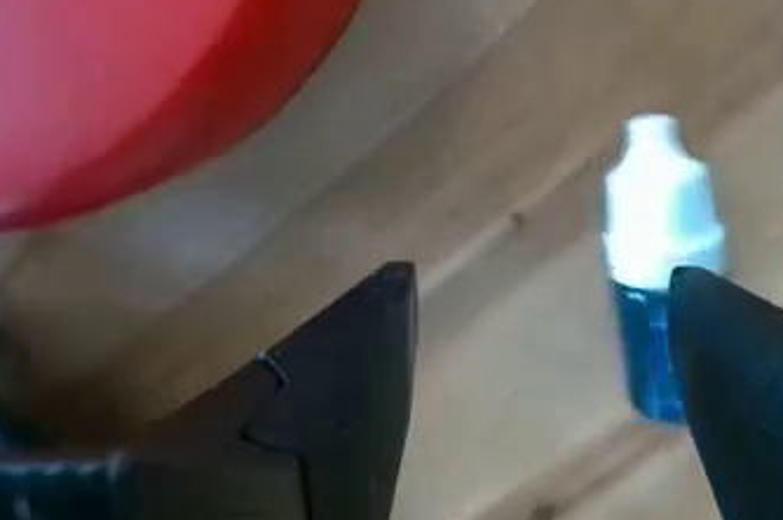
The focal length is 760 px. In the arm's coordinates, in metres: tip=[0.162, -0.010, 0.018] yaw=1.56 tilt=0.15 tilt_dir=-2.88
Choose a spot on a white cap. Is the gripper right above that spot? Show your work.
White cap: at (652, 265)
Going straight down, the gripper lands at: (549, 252)
Offset right in the image: about 0.017 m
Offset up in the image: about 0.000 m
Image right, in the arm's axes = (cos(yaw), sin(yaw)) = (cos(1.56), sin(1.56)) = (0.011, 1.000)
Image up, in the arm's axes = (-sin(yaw), cos(yaw)) = (-1.000, 0.011)
Move = offset right * image right + offset up * image up = 0.017 * (0.011, 1.000) + 0.000 * (-1.000, 0.011) = (0.000, 0.017) m
New position = tip + move = (0.162, -0.010) + (0.000, 0.017) = (0.162, 0.007) m
Distance to move = sqrt(0.000^2 + 0.017^2) = 0.017 m
Lined up (within 0.02 m)? 0.017 < 0.02, so yes
